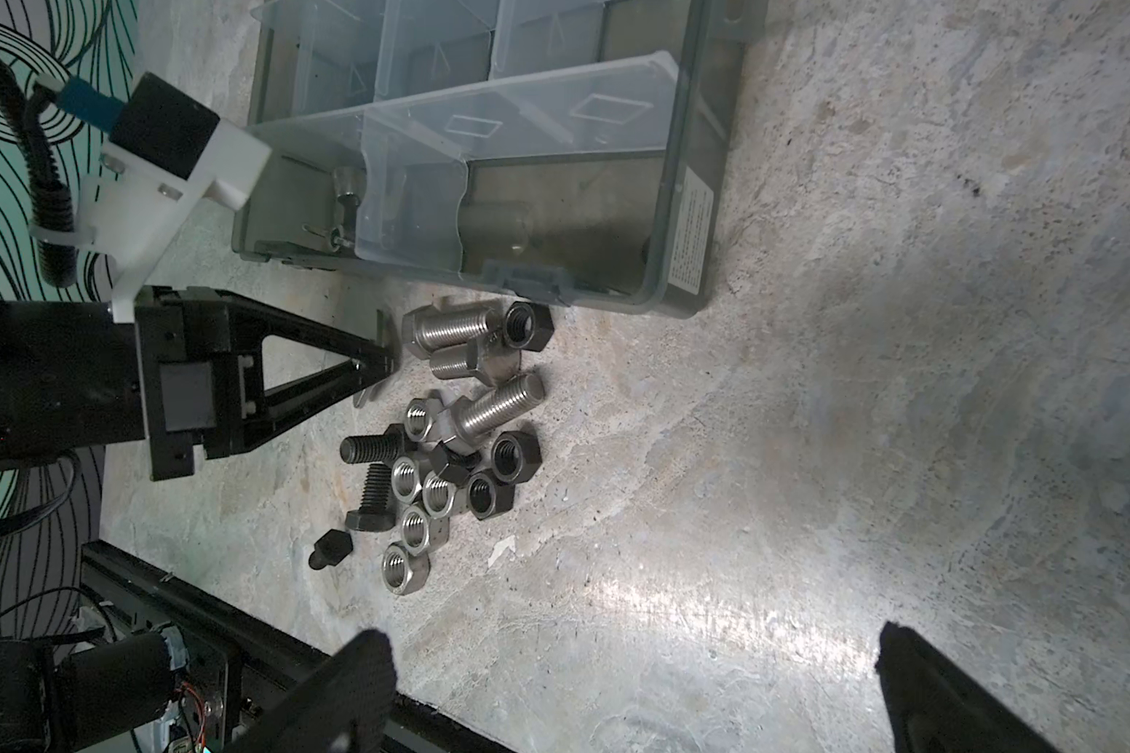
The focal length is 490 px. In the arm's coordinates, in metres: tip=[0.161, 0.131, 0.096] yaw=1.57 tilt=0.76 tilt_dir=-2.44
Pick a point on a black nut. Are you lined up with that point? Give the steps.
Black nut: pixel (517, 459)
Where the gripper would land if lowered vertically: (760, 548)
Offset right in the image ≈ -0.105 m
Offset up in the image ≈ 0.027 m
Image right, in the arm's axes = (cos(yaw), sin(yaw)) = (cos(1.57), sin(1.57)) = (0.001, 1.000)
Image up, in the arm's axes = (-sin(yaw), cos(yaw)) = (-1.000, 0.001)
Move = offset right × image right + offset up × image up = -0.105 × (0.001, 1.000) + 0.027 × (-1.000, 0.001) = (-0.027, -0.105) m
Goal = tip + move = (0.161, 0.131) + (-0.027, -0.105) = (0.134, 0.026) m
Distance to move = √((-0.027)² + (-0.105)²) = 0.108 m
Lined up (within 0.02 m)? 0.108 ≥ 0.02, so no
